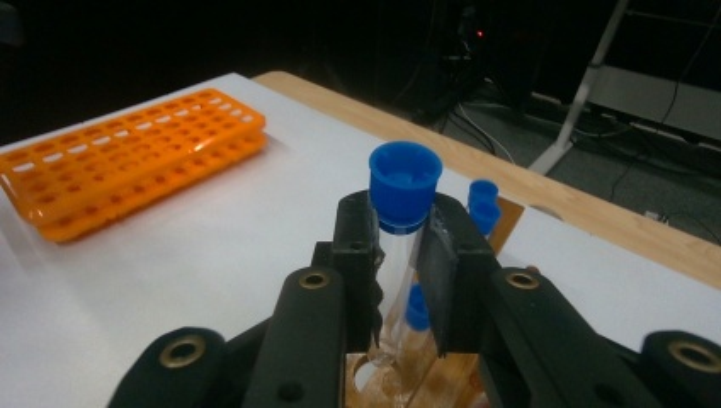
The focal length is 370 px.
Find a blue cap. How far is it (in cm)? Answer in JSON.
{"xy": [407, 165], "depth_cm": 7.6}
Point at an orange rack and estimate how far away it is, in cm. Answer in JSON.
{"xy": [89, 174], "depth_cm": 34.1}
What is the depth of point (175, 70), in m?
1.21
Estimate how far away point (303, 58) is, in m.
1.64
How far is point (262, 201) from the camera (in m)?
0.39
